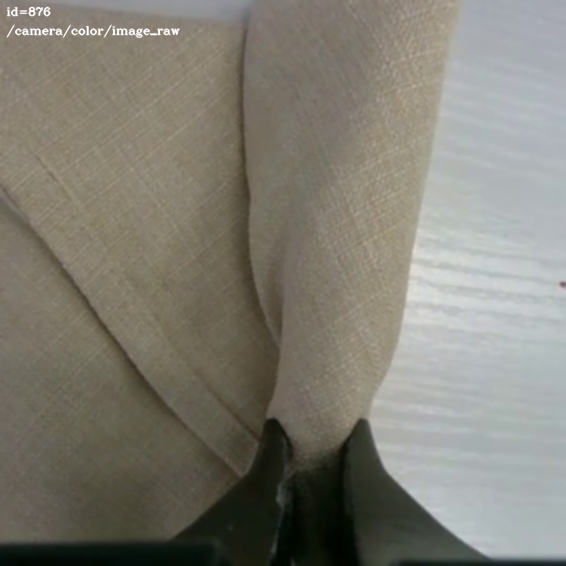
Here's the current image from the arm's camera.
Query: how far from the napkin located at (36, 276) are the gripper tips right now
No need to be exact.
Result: Roughly 8 cm
